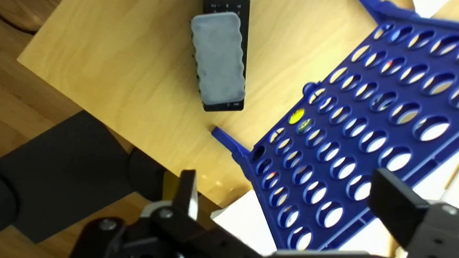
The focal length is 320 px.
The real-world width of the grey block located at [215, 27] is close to five centimetres.
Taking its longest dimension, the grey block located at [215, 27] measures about ten centimetres.
